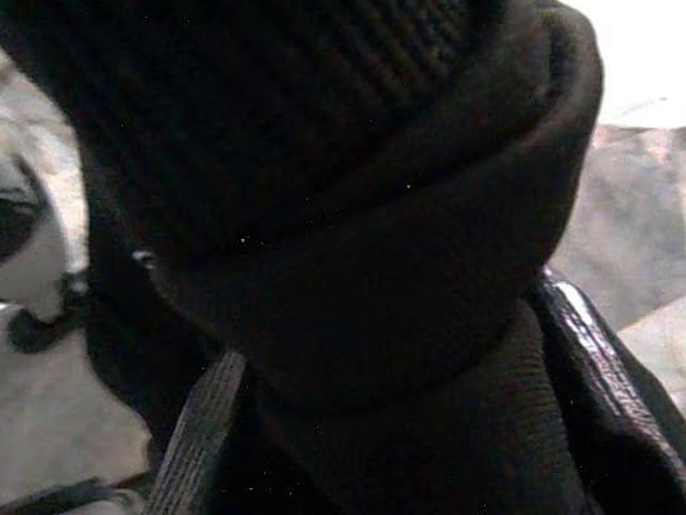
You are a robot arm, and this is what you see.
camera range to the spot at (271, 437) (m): 0.061
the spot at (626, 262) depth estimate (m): 0.848
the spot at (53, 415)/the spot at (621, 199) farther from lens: spot at (621, 199)
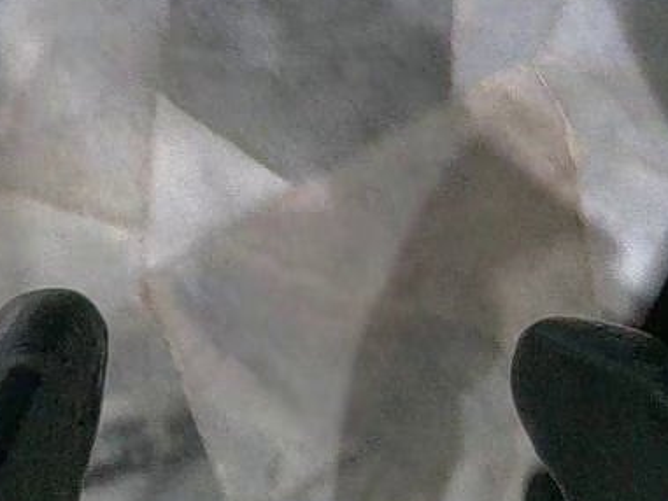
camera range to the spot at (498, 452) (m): 0.675
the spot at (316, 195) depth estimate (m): 0.712
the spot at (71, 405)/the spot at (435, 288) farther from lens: spot at (435, 288)
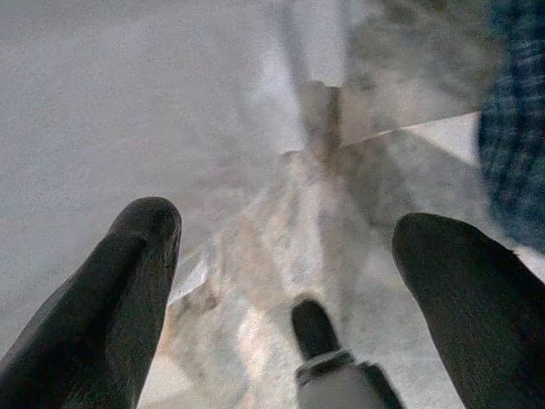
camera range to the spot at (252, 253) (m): 0.642
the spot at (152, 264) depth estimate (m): 0.076
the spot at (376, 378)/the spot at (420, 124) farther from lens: spot at (420, 124)
